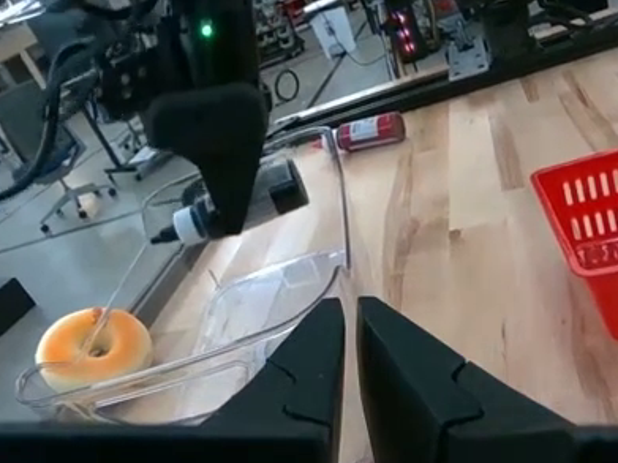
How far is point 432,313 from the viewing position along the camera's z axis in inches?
13.17

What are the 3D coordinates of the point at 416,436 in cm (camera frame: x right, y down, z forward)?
(1.4, 2.8, 6.9)

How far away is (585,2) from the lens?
2.751 ft

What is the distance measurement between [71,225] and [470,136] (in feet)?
13.311

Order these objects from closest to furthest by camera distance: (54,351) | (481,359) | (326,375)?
(326,375), (481,359), (54,351)

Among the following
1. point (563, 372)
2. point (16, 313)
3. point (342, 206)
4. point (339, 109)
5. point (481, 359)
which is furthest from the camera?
point (16, 313)

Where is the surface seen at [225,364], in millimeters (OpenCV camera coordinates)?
(-60, 95, 367)

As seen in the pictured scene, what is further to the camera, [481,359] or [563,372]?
[481,359]

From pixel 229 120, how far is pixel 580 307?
0.220m

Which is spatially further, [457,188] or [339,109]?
[339,109]

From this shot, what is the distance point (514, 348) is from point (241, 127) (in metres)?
0.191

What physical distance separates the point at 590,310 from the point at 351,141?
39.3 centimetres

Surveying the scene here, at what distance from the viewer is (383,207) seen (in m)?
0.485

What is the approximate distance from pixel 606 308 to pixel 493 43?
0.490 meters

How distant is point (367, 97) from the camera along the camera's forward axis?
75.6 centimetres

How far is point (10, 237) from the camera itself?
13.341ft

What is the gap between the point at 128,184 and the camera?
427.8 cm

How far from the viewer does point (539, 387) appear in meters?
0.257

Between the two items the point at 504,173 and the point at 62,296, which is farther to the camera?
the point at 62,296

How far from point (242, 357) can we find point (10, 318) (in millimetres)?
3073

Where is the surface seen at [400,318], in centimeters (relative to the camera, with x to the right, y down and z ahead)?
(1.7, 1.6, 9.4)

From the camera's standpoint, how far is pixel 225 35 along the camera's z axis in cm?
26.8

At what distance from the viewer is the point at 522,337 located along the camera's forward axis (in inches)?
11.33
